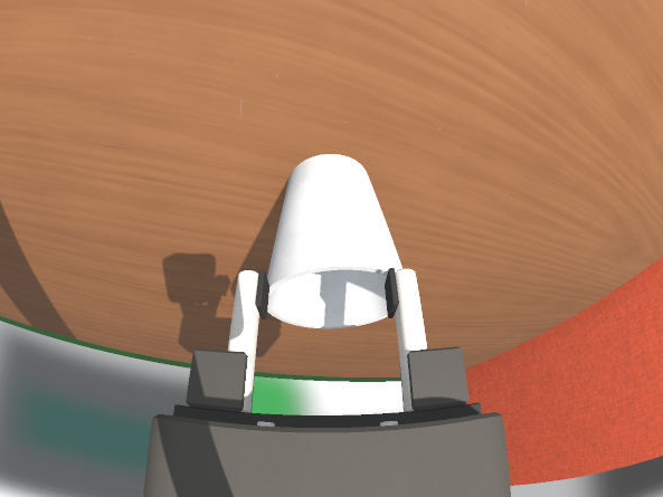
Quick one: lateral offset from the jaws to the surface at (596, 227)?

11.1 inches right.

can u tell if the surface at (356, 56) is left or right of gripper

Right.

Along the approach vector, what's the offset from the TCP to the cup seen at (327, 239)?

Approx. 0.7 inches.

Where does the surface at (512, 303) sit laterally compared with the fingertips?

10.3 inches right.

Would moving the gripper 2.1 inches in its pointing direction leave it still before the surface at (356, 56)?

Yes.

Along the line the hand is pointing, how far ahead of the fingertips does the surface at (512, 303) lie?

Approx. 4.1 inches.

Along the viewing direction, how far away is the surface at (596, 227)?

Approx. 10.2 inches.

